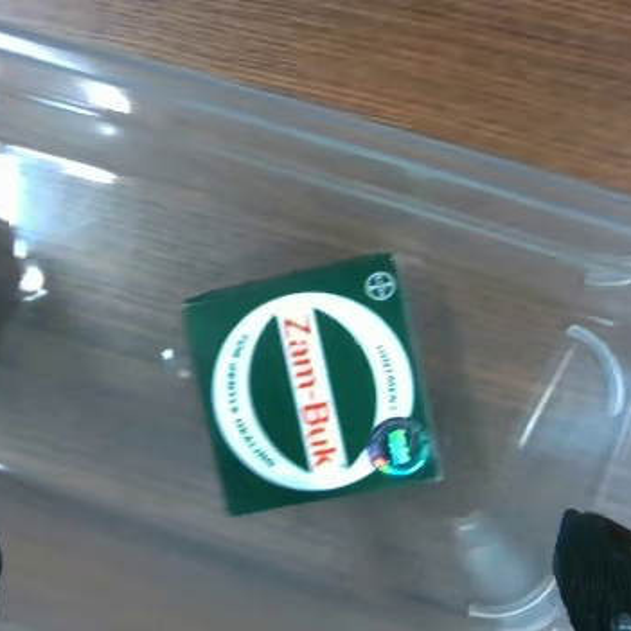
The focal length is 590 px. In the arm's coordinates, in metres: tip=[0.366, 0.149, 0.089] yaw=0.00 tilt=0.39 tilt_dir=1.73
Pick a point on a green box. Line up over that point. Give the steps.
Green box: at (315, 398)
Spot straight below the gripper: (308, 436)
Error right in the picture ≈ 0.002 m
Error up in the picture ≈ 0.011 m
Picture right, in the arm's axes = (cos(yaw), sin(yaw)) = (cos(0.00), sin(0.00)) = (1.000, 0.000)
Picture up, in the arm's axes = (-sin(yaw), cos(yaw)) = (0.000, 1.000)
Move = error right × picture right + error up × picture up = 0.002 × (1.000, 0.000) + 0.011 × (0.000, 1.000) = (0.002, 0.011) m
Target = tip + move = (0.366, 0.149) + (0.002, 0.011) = (0.368, 0.160) m
Length of the move = √(0.002² + 0.011²) = 0.011 m
Already lined up (within 0.02 m)? 0.011 < 0.02, so yes
